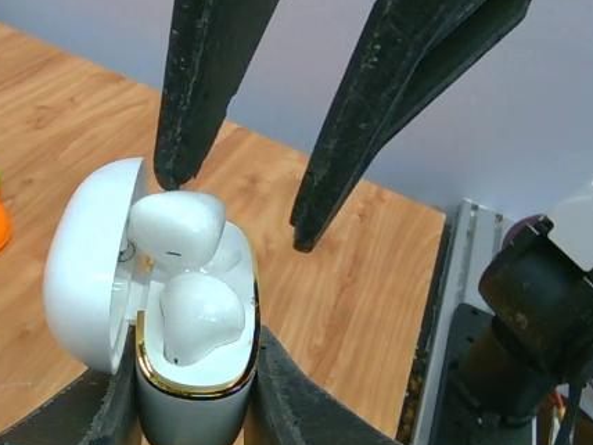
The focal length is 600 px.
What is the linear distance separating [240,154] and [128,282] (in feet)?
1.878

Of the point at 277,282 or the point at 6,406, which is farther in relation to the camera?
the point at 277,282

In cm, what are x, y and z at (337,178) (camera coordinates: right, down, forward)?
(0.7, -0.8, 10.8)

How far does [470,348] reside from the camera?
48.2 cm

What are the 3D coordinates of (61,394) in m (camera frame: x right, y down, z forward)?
(-0.036, 0.027, 0.087)

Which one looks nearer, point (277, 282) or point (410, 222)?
point (277, 282)

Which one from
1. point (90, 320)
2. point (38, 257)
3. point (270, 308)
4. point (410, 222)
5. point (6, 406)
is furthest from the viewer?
point (410, 222)

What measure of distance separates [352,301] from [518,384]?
0.146 meters

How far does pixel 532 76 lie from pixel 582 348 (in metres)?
0.357

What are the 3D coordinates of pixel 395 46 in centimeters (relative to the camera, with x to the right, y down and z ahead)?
(1.5, -2.7, 9.9)

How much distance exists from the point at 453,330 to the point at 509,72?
0.976ft

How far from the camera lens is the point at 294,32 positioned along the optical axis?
70.6 cm

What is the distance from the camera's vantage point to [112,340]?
0.097 metres

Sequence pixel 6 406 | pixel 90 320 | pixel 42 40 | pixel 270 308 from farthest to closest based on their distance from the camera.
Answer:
1. pixel 42 40
2. pixel 270 308
3. pixel 6 406
4. pixel 90 320

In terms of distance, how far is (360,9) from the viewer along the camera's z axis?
0.679 m

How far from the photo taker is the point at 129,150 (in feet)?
2.001

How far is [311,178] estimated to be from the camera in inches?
4.28

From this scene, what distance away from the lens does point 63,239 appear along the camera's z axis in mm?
99

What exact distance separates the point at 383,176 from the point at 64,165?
38.7 cm

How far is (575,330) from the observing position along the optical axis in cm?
39.8

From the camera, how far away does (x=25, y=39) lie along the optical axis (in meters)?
0.737

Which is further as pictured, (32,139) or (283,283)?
(32,139)

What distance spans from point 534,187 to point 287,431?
698 mm
